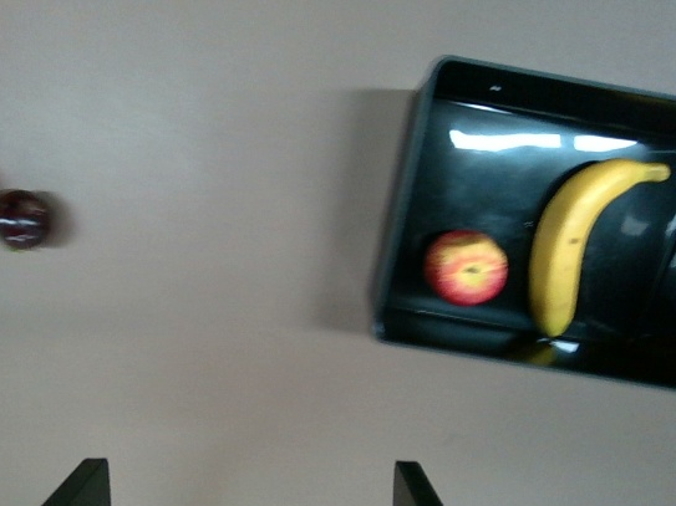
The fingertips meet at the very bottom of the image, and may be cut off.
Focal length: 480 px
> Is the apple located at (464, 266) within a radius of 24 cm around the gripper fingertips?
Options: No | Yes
No
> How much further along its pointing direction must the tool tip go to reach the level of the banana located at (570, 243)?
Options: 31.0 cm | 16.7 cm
31.0 cm
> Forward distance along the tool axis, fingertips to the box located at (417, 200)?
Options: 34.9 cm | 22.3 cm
34.9 cm
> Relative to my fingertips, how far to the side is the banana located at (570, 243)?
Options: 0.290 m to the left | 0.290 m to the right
0.290 m to the right
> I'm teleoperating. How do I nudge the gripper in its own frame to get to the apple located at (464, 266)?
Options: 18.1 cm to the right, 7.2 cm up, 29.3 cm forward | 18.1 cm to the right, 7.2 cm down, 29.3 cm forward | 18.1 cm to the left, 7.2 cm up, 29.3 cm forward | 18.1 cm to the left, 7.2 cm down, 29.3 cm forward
18.1 cm to the right, 7.2 cm up, 29.3 cm forward
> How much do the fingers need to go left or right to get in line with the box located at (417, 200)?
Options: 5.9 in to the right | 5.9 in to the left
5.9 in to the right
